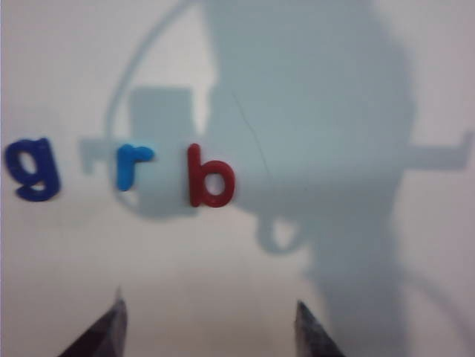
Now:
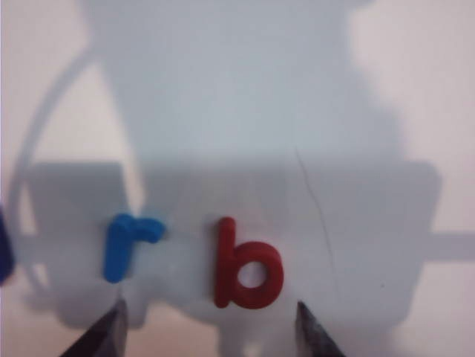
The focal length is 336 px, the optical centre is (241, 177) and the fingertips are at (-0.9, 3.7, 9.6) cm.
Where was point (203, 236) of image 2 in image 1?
[180, 158]
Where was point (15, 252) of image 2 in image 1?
[61, 174]
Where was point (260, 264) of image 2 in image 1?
[219, 176]
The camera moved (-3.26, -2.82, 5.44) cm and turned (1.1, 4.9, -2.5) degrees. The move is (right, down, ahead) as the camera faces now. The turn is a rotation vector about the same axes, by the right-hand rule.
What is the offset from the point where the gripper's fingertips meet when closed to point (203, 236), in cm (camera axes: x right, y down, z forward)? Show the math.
In image 1: (180, 158)
Lens distortion: small
With the camera's turn undone = (180, 158) rotated by (-1.1, -4.9, 2.5) degrees = (151, 161)
Shift in y = 161 − 236 = -75 px
Pixels from centre = 161 − 177 = -16 px
Depth = (focal length × move down − pixels from centre × move ahead) ÷ shift = (336 × (-2.82) − (-16) × 5.44) ÷ (-75) = (-947.52 − (-87.04)) ÷ (-75) = -860.48 ÷ (-75) = 11.5 cm
Right of the camera = (x − centre x) × depth ÷ focal length = (203 − 241) × 11.5 ÷ 336 = -1.3 cm
Down from the camera = (y − centre y) × depth ÷ focal length = (236 − 177) × 11.5 ÷ 336 = 2.0 cm
Offset = (right, down, depth) − fingertips = (-1.3, 2.0, 11.5) − (-0.9, 3.7, 9.6) = (-0.4, -1.7, 1.9) cm
Is that point where the fingertips would close? no
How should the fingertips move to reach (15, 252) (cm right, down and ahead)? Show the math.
In image 1: (61, 174)
Lens distortion: small
With the camera's turn undone = (61, 174) rotated by (-1.1, -4.9, 2.5) degrees = (22, 172)
Shift in y = 172 − 252 = -80 px
Pixels from centre = 172 − 177 = -5 px
Depth = (focal length × move down − pixels from centre × move ahead) ÷ shift = (336 × (-2.82) − (-5) × 5.44) ÷ (-80) = (-947.52 − (-27.2)) ÷ (-80) = -920.32 ÷ (-80) = 11.5 cm
Right of the camera = (x − centre x) × depth ÷ focal length = (15 − 241) × 11.5 ÷ 336 = -7.7 cm
Down from the camera = (y − centre y) × depth ÷ focal length = (252 − 177) × 11.5 ÷ 336 = 2.6 cm
Offset = (right, down, depth) − fingertips = (-7.7, 2.6, 11.5) − (-0.9, 3.7, 9.6) = (-6.8, -1.1, 1.9) cm
Is that point where the fingertips would close? no
